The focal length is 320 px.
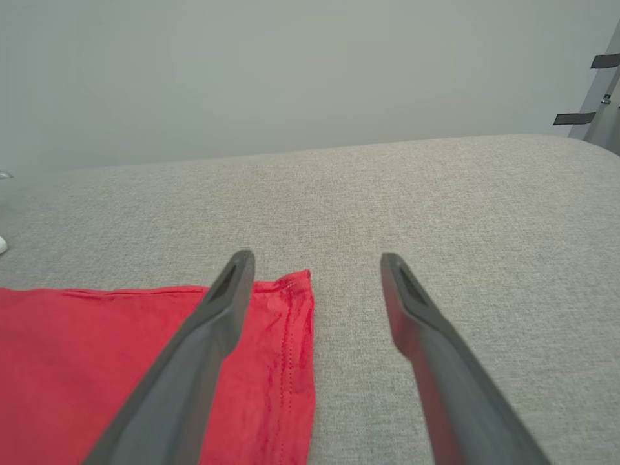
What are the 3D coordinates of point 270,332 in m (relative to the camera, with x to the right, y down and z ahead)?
(-0.023, 0.058, 0.185)

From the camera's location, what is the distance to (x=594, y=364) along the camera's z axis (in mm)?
166

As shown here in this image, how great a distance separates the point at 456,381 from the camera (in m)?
0.066

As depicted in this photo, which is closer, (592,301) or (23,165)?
(592,301)

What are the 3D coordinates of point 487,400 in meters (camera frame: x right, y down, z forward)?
(0.035, 0.033, 0.062)

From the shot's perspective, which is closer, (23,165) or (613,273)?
(613,273)

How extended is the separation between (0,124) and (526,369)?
912 mm

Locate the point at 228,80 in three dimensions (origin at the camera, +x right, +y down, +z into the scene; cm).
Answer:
(-13.7, -25.5, 52.4)

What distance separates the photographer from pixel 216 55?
0.498 meters

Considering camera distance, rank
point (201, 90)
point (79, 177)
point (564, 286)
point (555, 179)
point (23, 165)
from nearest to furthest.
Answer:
point (564, 286), point (555, 179), point (79, 177), point (201, 90), point (23, 165)

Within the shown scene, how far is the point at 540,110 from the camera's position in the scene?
535mm

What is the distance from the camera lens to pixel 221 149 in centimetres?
61.6

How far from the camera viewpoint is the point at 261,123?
57.5 centimetres

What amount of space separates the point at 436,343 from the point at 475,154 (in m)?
0.327

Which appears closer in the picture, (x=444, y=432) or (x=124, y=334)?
(x=444, y=432)

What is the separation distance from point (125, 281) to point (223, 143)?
1.421ft

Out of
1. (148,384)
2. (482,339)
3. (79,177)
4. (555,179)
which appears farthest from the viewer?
(79,177)

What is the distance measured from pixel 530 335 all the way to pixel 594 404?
41 mm

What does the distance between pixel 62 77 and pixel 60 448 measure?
62.2 cm

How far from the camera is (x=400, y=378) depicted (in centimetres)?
16.8

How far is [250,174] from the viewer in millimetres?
341

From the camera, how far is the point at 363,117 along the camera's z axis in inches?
21.98

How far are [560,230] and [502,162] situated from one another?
0.349ft
